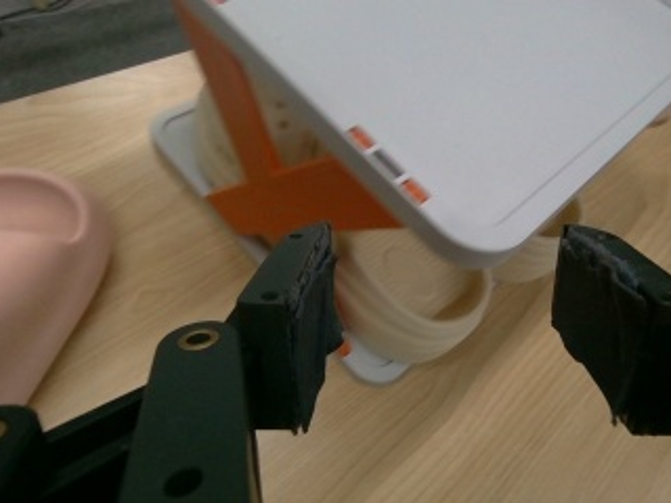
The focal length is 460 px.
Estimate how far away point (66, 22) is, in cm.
122.4
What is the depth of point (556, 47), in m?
0.21
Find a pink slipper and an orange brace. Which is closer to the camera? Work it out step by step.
Pink slipper: at (7, 204), depth ≈ 27.2 cm
Orange brace: at (288, 195), depth ≈ 21.0 cm
Depths: 21.0 < 27.2
Closer to the camera: orange brace
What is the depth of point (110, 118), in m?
0.34
